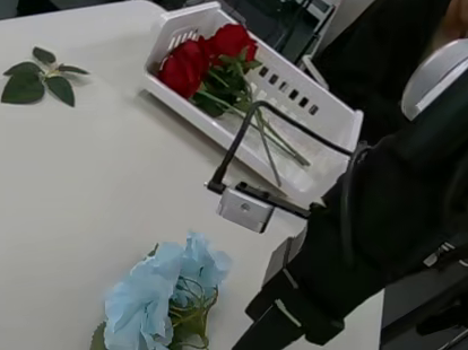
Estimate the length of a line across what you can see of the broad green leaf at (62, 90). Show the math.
Actual size: about 4.8 cm
Opposite edges: (49, 77), (73, 100)
Apparent size = sqrt((73 - 49)^2 + (100 - 77)^2) = 33 px
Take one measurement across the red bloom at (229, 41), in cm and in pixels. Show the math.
Actual size: about 7.9 cm
Opposite edges: (212, 39), (257, 45)
Apparent size = sqrt((257 - 212)^2 + (45 - 39)^2) = 45 px
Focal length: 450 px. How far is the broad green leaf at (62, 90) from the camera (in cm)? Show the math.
Depth = focal length * actual size / apparent size = 450 * 4.8 / 33 = 65.5 cm
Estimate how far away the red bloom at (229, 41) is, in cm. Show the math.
Depth = focal length * actual size / apparent size = 450 * 7.9 / 45 = 79.0 cm
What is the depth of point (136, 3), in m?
0.969
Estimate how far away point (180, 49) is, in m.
0.729
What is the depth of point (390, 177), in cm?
29.3
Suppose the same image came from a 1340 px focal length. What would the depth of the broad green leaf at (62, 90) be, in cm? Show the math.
Depth = focal length * actual size / apparent size = 1340 * 4.8 / 33 = 194.9 cm
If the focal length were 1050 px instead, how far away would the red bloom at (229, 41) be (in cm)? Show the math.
Depth = focal length * actual size / apparent size = 1050 * 7.9 / 45 = 184.3 cm
